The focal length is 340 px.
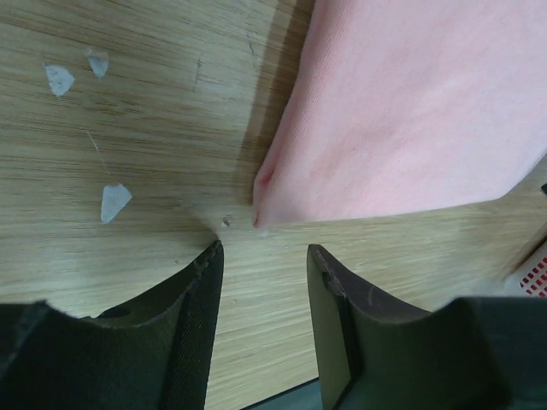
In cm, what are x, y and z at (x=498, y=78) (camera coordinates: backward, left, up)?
(-14.8, -10.0, 5.7)

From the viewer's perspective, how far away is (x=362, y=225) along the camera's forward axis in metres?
0.205

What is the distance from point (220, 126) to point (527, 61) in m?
0.143

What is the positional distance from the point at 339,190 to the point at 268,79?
5.4 cm

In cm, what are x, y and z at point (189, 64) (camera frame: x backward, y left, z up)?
(-9.8, 2.5, 4.2)

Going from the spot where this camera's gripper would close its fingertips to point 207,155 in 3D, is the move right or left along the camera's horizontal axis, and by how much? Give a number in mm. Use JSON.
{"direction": "left", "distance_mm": 21}

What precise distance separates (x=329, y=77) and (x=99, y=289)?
4.58 inches

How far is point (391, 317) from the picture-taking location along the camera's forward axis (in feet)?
0.213

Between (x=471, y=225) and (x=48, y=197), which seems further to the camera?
(x=471, y=225)

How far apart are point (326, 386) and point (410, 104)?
105 millimetres

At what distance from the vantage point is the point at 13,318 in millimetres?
33

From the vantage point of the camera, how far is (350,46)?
0.332 ft

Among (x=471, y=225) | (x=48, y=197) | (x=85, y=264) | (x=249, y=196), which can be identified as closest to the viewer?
(x=48, y=197)

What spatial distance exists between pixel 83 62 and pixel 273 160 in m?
0.065

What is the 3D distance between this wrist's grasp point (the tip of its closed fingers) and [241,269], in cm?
2.8

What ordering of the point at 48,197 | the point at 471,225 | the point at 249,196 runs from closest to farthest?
1. the point at 48,197
2. the point at 249,196
3. the point at 471,225

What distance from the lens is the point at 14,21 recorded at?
2.90 inches

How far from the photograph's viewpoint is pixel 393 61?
0.112 m

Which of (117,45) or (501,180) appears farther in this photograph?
(501,180)

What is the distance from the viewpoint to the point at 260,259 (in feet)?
0.566

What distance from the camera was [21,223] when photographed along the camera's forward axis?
10.1 centimetres

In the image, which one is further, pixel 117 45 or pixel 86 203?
pixel 86 203

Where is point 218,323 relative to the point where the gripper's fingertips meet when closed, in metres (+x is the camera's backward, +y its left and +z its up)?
(-0.041, 0.028, -0.048)

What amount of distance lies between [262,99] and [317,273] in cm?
6.3

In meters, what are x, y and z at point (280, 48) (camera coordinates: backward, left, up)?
(-0.109, -0.002, 0.052)

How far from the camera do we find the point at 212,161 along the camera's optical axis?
122mm

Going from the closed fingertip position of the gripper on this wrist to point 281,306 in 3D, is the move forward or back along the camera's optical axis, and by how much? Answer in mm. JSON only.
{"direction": "forward", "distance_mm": 66}
